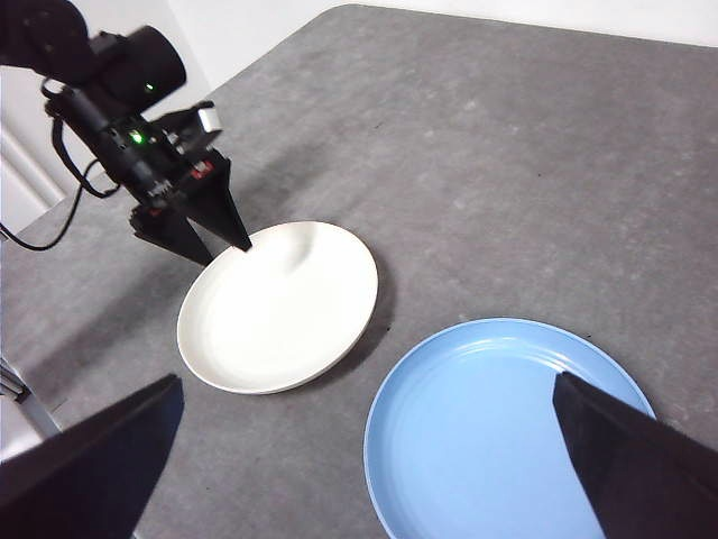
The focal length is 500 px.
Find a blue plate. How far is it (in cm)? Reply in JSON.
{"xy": [467, 457], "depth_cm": 36.6}
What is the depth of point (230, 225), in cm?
46.4
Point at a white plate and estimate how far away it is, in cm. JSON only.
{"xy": [273, 313], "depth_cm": 49.2}
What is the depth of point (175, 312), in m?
0.53
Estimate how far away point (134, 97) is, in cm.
39.9
